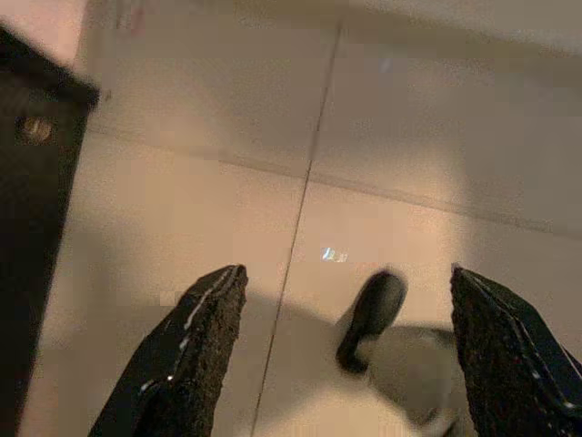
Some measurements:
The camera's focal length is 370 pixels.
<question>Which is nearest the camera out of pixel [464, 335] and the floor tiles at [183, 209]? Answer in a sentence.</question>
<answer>Measured from the camera, the closer of pixel [464, 335] and the floor tiles at [183, 209] is pixel [464, 335].</answer>
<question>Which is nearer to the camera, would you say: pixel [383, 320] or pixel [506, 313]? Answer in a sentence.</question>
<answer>Between pixel [383, 320] and pixel [506, 313], the one closer to the camera is pixel [506, 313].</answer>
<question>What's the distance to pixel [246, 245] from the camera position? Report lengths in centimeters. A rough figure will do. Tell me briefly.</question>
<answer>The range from the camera to pixel [246, 245] is 63 centimetres.</answer>
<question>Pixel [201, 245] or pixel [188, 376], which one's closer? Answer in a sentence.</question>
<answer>Looking at pixel [188, 376] and pixel [201, 245], the camera sits closer to pixel [188, 376].</answer>
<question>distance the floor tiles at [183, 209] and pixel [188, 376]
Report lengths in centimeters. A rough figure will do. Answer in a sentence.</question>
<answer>Measured point to point, the floor tiles at [183, 209] and pixel [188, 376] are 59 centimetres apart.</answer>
